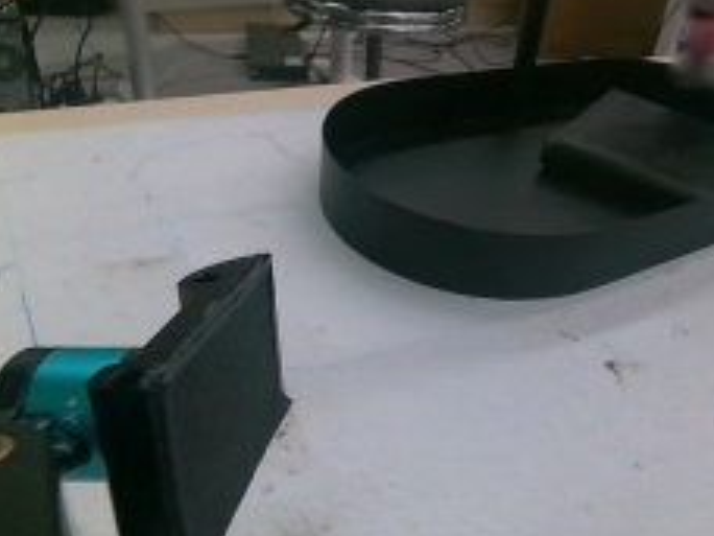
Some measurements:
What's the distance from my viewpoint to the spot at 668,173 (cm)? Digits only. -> 32
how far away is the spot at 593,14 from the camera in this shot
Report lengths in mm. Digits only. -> 2103
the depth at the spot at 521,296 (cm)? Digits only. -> 26
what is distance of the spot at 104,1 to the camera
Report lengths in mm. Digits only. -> 2347
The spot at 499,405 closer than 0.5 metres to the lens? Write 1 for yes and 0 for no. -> 1
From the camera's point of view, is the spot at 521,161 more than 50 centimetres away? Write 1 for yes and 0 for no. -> 0
